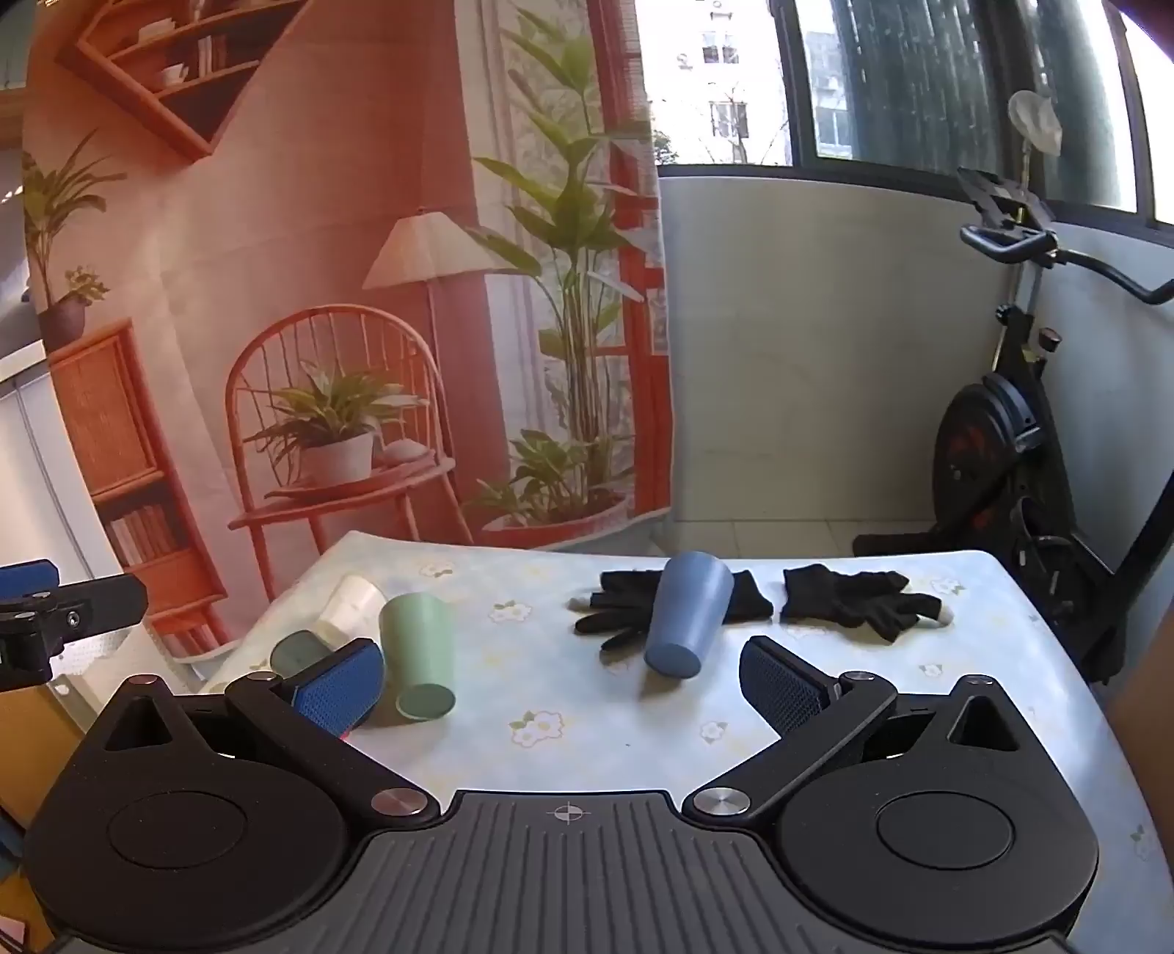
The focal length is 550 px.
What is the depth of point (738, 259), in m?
1.201
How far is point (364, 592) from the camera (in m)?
0.530
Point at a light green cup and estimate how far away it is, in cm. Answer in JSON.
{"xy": [413, 621], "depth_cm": 46.4}
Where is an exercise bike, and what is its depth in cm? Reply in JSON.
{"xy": [1000, 478], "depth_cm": 89.4}
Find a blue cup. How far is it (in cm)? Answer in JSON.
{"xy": [695, 588], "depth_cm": 47.2}
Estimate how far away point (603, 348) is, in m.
1.063
